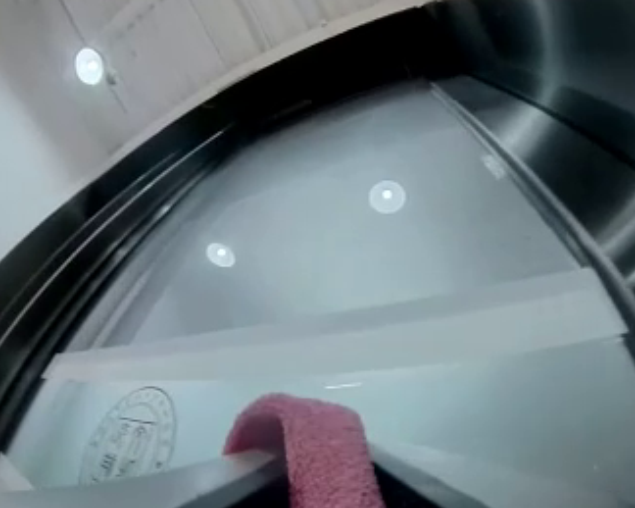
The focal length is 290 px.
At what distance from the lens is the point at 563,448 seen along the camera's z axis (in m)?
0.07

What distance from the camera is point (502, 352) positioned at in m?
0.11

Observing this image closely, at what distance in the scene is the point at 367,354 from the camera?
0.483ft

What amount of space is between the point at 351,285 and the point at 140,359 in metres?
0.21

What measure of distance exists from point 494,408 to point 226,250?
33.6 cm

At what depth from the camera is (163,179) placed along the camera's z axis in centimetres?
69.9

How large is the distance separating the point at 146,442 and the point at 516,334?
235 mm

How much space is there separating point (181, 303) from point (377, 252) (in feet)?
0.74

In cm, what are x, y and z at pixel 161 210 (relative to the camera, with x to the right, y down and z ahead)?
(-37.1, -10.7, 67.1)

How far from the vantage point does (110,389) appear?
0.771 ft

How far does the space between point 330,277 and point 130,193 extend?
867 millimetres

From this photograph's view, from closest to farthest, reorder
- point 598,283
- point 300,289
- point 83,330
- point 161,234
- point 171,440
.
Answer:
point 598,283
point 171,440
point 300,289
point 83,330
point 161,234

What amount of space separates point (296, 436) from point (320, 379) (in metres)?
0.07

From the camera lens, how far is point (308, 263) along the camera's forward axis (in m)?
0.26

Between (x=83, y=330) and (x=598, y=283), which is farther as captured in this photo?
(x=83, y=330)

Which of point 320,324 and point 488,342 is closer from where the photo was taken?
point 488,342

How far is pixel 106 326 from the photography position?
14.81 inches

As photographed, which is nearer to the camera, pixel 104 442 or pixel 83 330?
pixel 104 442

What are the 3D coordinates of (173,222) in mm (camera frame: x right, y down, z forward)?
(-319, -73, 629)

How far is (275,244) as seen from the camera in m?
0.32

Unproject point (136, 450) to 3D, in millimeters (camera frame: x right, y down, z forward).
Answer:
(-128, 131, 162)

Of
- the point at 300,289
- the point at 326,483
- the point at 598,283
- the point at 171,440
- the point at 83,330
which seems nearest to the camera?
the point at 326,483

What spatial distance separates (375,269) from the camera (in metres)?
0.21
